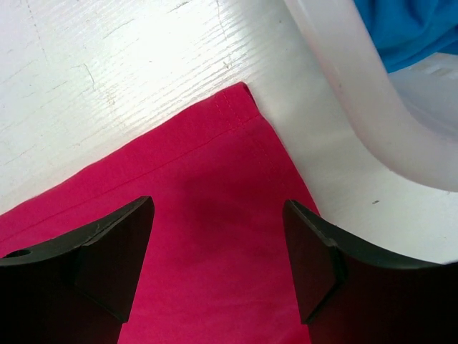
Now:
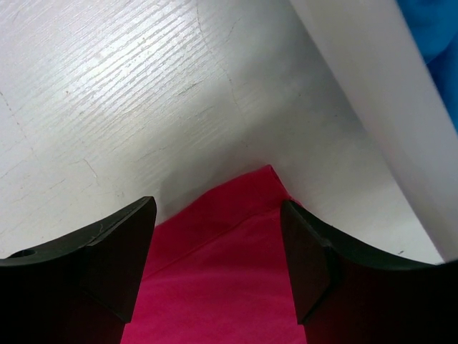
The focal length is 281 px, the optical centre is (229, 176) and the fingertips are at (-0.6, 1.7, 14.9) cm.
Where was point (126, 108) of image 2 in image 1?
[124, 19]
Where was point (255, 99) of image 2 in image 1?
[238, 22]
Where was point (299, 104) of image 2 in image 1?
[277, 31]
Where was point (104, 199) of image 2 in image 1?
[97, 105]
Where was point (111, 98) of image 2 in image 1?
[114, 8]
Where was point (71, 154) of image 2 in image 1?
[75, 58]
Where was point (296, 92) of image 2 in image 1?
[277, 19]
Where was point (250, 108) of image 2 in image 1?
[233, 30]
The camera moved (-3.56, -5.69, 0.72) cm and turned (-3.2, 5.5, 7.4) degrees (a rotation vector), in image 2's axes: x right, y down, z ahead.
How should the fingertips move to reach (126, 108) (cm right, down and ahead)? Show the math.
In image 1: (124, 19)
Lens distortion: small
Without the rotation = (124, 19) rotated by (3.2, -5.5, -7.4) degrees = (65, 8)
Disparity in y = 8 - 108 = -100 px
Pixels from centre = 8 - 176 = -168 px
Depth = (focal length · move down - pixels from centre · move ahead) / disparity = (281 · (-5.69) - (-168) · 0.72) / (-100) = (-1598.89 - (-120.96)) / (-100) = -1477.93 / (-100) = 14.8 cm
Right of the camera = (x - centre x) · depth / focal length = (126 - 229) · 14.8 / 281 = -5.4 cm
Down from the camera = (y - centre y) · depth / focal length = (108 - 176) · 14.8 / 281 = -3.6 cm
Offset = (right, down, depth) - fingertips = (-5.4, -3.6, 14.8) - (-0.6, 1.7, 14.9) = (-4.8, -5.3, -0.1) cm
Between the fingers? no
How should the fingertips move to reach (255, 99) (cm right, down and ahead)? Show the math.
In image 1: (238, 22)
Lens distortion: small
Without the rotation = (238, 22) rotated by (3.2, -5.5, -7.4) degrees = (189, 2)
Disparity in y = 2 - 99 = -97 px
Pixels from centre = 2 - 176 = -174 px
Depth = (focal length · move down - pixels from centre · move ahead) / disparity = (281 · (-5.69) - (-174) · 0.72) / (-97) = (-1598.89 - (-125.28)) / (-97) = -1473.61 / (-97) = 15.2 cm
Right of the camera = (x - centre x) · depth / focal length = (255 - 229) · 15.2 / 281 = 1.4 cm
Down from the camera = (y - centre y) · depth / focal length = (99 - 176) · 15.2 / 281 = -4.2 cm
Offset = (right, down, depth) - fingertips = (1.4, -4.2, 15.2) - (-0.6, 1.7, 14.9) = (2.0, -5.9, 0.3) cm
Between the fingers? no
